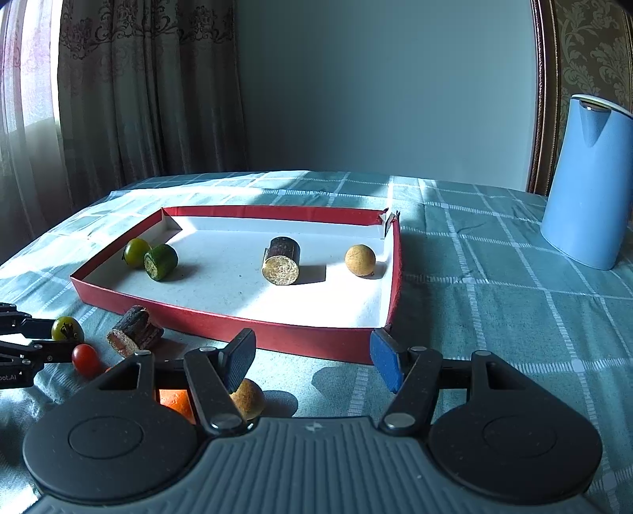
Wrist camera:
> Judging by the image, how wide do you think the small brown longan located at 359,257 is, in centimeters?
~2.8 centimeters.
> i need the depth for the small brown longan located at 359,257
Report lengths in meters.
~0.269 meters.
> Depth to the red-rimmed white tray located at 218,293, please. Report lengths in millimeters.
~270 millimeters.
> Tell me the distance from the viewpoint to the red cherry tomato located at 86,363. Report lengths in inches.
~6.7 inches.
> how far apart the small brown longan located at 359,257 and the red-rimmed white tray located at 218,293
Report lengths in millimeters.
~136 millimeters.
